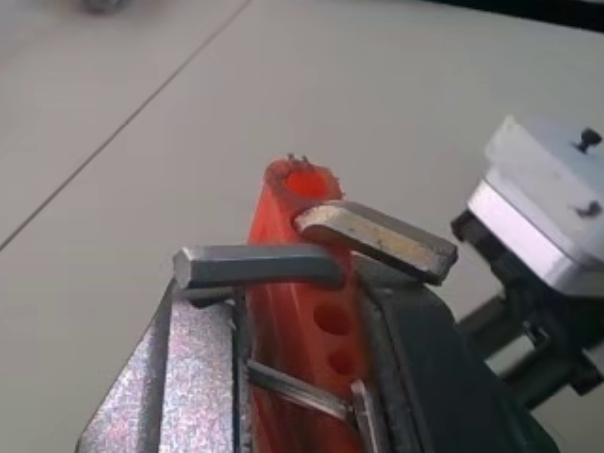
Which has the lower depth value, the surface at x=419, y=338 or the surface at x=67, y=50? The surface at x=419, y=338
Which has the lower depth value, the hex key holder at x=299, y=406 or the surface at x=99, y=225? The hex key holder at x=299, y=406
Which has the lower depth value, the surface at x=589, y=170 or the surface at x=306, y=369? The surface at x=306, y=369
Which has the lower depth value, the surface at x=29, y=204 or the surface at x=297, y=419? The surface at x=297, y=419
Tell me how far it is between the hex key holder at x=299, y=406 and the surface at x=589, y=170. Approx. 14.3 centimeters
